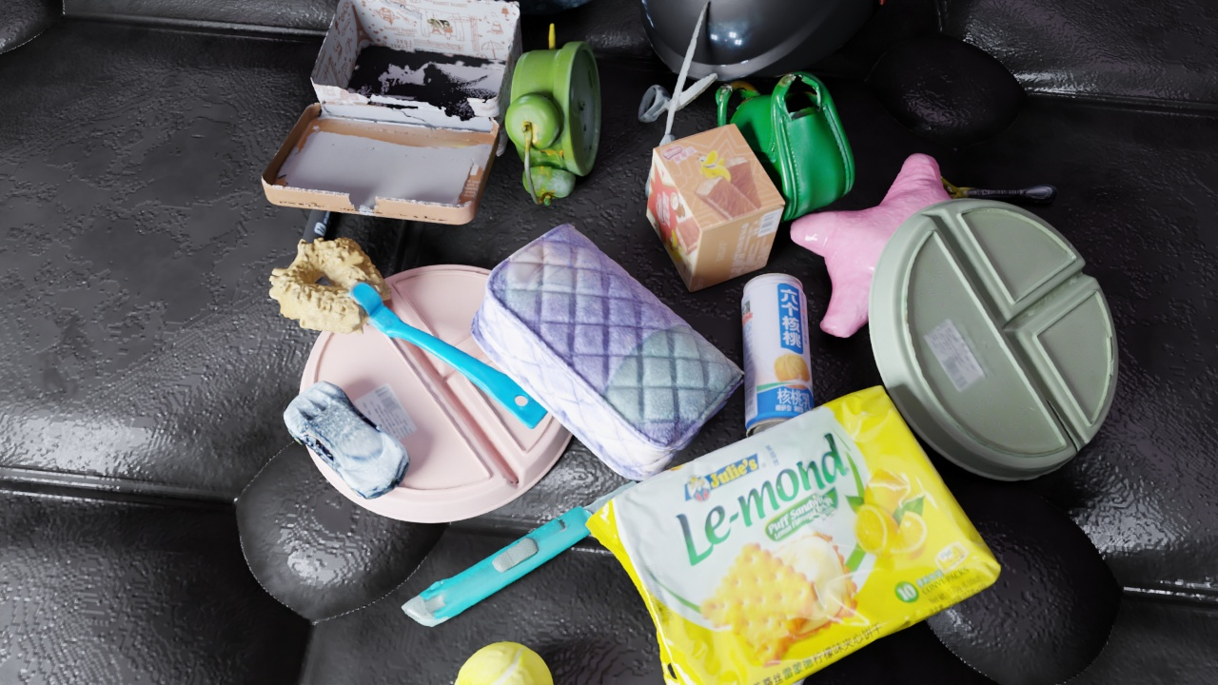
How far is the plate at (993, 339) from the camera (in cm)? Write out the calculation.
Edges: (995, 201), (995, 480)
True size across the view ≈ 21.8 cm
Size in the image = 480 - 201 = 279 px
Focal length ≈ 870 px
Distance from the camera = focal length × true size / size in the image = 870 × 21.8 / 279 = 68.0 cm
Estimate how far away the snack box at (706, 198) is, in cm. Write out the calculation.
Edges: (676, 139), (751, 272)
True size across the view ≈ 13.1 cm
Size in the image = √((751 - 676)² + (272 - 139)²) = 153 px
Distance from the camera = focal length × true size / size in the image = 870 × 13.1 / 153 = 74.5 cm
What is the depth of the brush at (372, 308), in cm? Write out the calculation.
Edges: (314, 240), (531, 429)
True size across the view ≈ 22.4 cm
Size in the image = √((531 - 314)² + (429 - 240)²) = 288 px
Distance from the camera = focal length × true size / size in the image = 870 × 22.4 / 288 = 67.7 cm
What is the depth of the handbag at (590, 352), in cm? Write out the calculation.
Edges: (500, 262), (694, 436)
True size across the view ≈ 20.0 cm
Size in the image = √((694 - 500)² + (436 - 262)²) = 261 px
Distance from the camera = focal length × true size / size in the image = 870 × 20.0 / 261 = 66.7 cm
